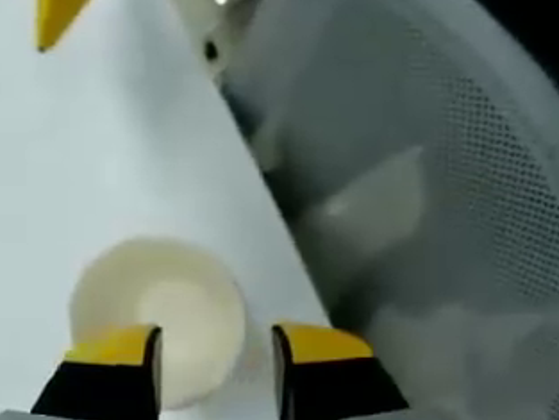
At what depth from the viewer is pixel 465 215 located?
189 mm

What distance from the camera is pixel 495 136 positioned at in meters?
0.160

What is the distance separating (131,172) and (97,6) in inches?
7.13

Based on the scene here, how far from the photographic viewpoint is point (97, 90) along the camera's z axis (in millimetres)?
268

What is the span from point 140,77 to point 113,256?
0.186 meters

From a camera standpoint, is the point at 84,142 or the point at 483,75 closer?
the point at 483,75

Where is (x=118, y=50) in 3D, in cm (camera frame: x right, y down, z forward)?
(-13.3, -13.4, 27.9)

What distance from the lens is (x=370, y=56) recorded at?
189mm

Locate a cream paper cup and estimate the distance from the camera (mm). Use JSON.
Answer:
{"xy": [170, 297], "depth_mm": 143}

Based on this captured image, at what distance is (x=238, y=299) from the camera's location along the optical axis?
14.5 centimetres

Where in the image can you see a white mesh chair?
(440, 176)

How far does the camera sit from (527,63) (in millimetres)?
139

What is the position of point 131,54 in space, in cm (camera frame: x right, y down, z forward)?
(-12.1, -12.9, 28.0)

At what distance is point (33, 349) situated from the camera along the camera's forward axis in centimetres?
21.2

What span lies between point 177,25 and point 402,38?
0.207m

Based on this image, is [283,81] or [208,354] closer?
[208,354]

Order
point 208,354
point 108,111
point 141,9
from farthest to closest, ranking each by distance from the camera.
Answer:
point 141,9, point 108,111, point 208,354

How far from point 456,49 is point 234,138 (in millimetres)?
167

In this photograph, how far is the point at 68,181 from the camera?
0.246 m
